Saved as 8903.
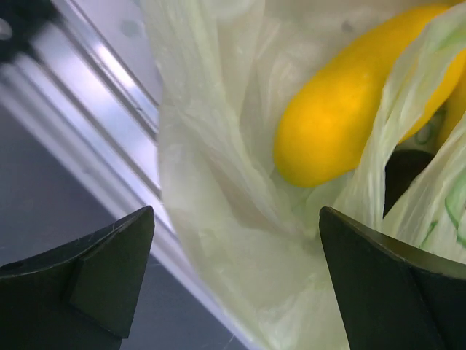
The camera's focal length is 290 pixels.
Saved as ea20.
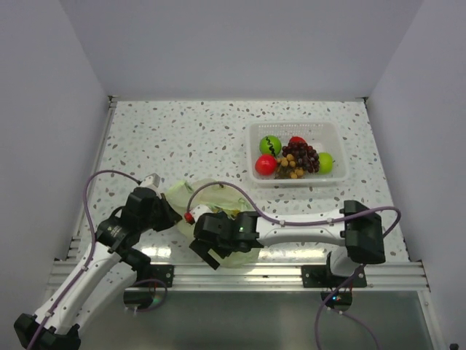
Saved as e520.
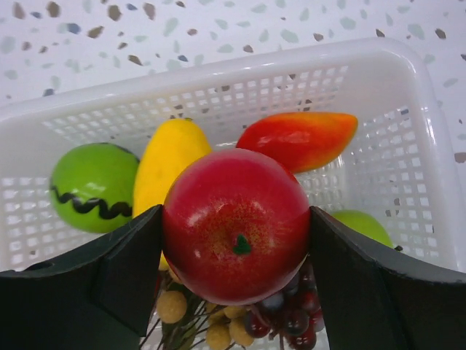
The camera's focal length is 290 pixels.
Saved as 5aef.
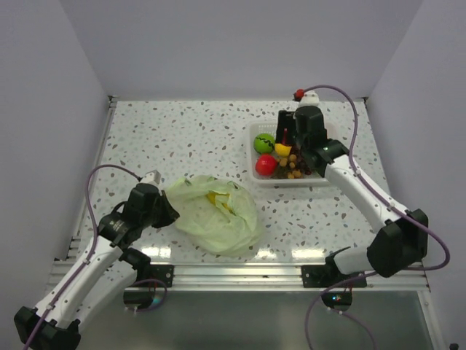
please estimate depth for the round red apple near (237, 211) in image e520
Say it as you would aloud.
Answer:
eleven centimetres
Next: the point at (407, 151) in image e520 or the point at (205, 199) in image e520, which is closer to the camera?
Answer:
the point at (205, 199) in image e520
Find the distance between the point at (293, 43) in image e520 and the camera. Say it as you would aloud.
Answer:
thirty-two centimetres
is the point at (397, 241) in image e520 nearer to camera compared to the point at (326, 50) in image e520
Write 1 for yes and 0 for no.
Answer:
0
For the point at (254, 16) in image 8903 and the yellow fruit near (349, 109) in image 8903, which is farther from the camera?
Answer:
the point at (254, 16) in image 8903
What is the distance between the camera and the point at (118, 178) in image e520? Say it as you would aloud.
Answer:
twenty-three centimetres
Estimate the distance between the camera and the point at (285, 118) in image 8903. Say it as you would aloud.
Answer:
sixteen centimetres
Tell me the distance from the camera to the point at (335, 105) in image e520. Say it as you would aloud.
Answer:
twenty-seven centimetres
